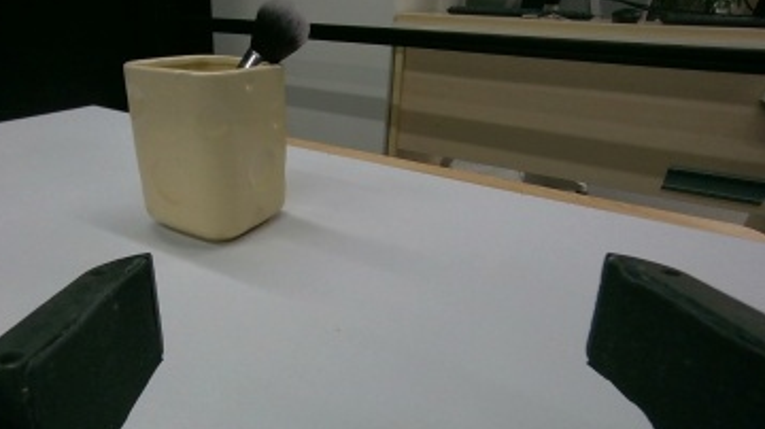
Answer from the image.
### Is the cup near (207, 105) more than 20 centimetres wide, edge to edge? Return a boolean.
False

